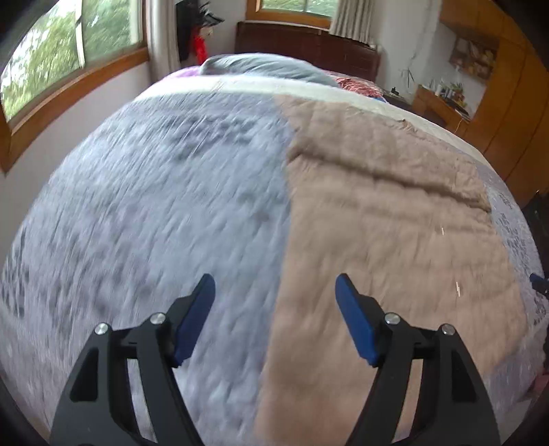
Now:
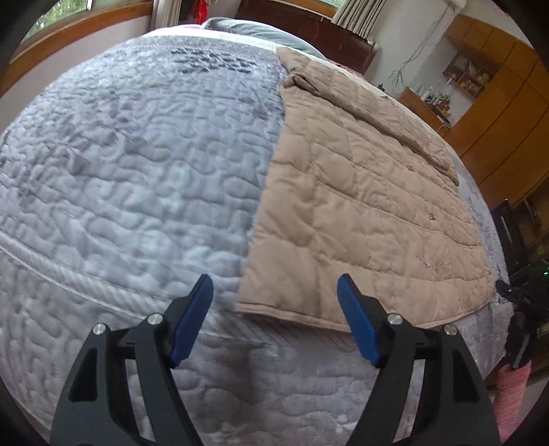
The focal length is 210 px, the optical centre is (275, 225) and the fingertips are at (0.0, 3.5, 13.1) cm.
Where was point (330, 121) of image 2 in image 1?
[344, 208]
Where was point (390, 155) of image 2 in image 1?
[416, 223]
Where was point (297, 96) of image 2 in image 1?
[304, 175]
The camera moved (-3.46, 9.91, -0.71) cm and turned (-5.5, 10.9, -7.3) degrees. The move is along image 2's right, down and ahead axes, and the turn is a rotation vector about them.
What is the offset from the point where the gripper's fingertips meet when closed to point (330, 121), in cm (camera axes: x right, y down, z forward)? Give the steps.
Same point in image 1: (344, 208)
Lens distortion: too large to triangulate
Depth: about 23.1 cm
Right of the camera: about 6.9 cm
Down from the camera: about -12.9 cm
From the fingertips = (right, down, depth) - fingertips = (6.9, -12.9, 23.1) - (0.0, 3.5, 13.1) = (6.9, -16.4, 10.0) cm
Between the fingers? no
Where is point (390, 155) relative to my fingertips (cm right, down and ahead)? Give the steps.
Same point in image 1: (416, 223)
Lens distortion: too large to triangulate
Depth: about 26.0 cm
Right of the camera: about 16.7 cm
Down from the camera: about -10.3 cm
From the fingertips = (right, down, depth) - fingertips = (16.7, -10.3, 26.0) - (0.0, 3.5, 13.1) = (16.7, -13.8, 12.9) cm
Between the fingers? no
